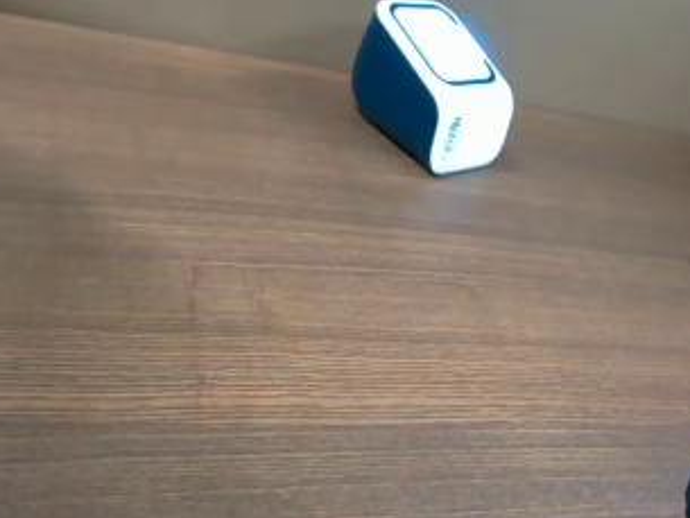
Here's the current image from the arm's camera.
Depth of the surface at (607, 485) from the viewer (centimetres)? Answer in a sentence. The camera sees the surface at (607, 485) at a depth of 34.8 centimetres.
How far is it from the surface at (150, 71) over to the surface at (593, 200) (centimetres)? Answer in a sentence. A straight line from the surface at (150, 71) to the surface at (593, 200) would be 36.2 centimetres long.
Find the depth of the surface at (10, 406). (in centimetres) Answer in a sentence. The surface at (10, 406) has a depth from the camera of 28.1 centimetres.
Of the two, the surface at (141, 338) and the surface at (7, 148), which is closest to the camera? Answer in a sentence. Weighing the surface at (141, 338) against the surface at (7, 148) for camera distance, the nearer is the surface at (141, 338).
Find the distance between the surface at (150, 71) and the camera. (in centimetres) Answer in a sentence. The surface at (150, 71) is at a depth of 53.6 centimetres.
